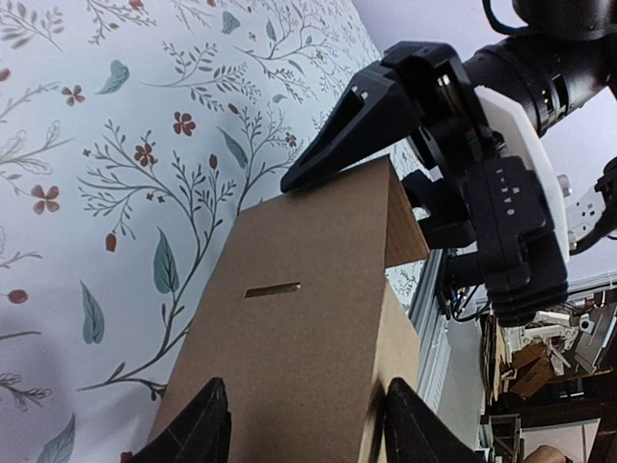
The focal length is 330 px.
Operator: To find the floral cloth at pixel (155, 118) in a copy of this photo rotated 180 degrees, should you look on the right or left?
Robot: right
Operator: If the floral cloth at pixel (155, 118) were pushed to the left in the image, would it end up nearer the photo's centre?
Robot: no
